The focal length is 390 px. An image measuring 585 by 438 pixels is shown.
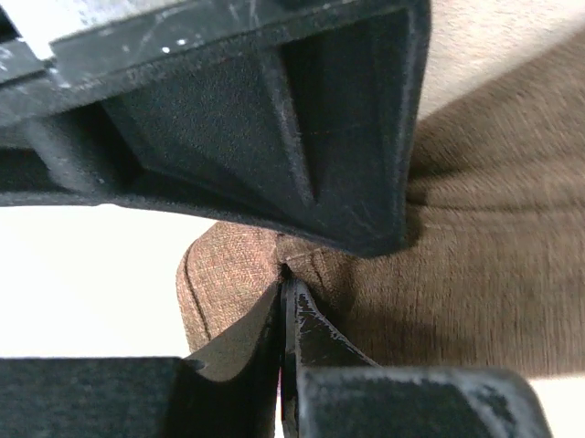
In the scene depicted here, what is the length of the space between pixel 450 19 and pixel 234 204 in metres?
0.080

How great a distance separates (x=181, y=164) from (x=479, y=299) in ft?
0.300

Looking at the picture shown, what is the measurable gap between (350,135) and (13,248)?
0.765 ft

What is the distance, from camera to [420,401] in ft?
0.106

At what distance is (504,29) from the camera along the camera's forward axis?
101 millimetres

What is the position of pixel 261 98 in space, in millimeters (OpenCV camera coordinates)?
(-5, -21, 70)

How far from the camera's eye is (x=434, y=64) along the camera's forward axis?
0.112 metres

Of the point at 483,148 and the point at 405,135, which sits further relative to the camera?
the point at 483,148

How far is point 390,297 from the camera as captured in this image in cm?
12.4

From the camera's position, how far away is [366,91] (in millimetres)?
74

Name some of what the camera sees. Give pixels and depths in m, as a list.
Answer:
- napkin (510, 255): 0.109 m

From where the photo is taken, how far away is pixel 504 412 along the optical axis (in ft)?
0.103

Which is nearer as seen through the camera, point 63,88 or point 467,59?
point 63,88

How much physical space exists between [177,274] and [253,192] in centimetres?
8.8

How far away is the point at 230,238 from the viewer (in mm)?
149

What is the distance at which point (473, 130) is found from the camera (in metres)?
0.109

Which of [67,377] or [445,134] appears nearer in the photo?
[67,377]

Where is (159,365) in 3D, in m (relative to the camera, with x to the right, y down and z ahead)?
(-0.012, 0.013, 0.036)
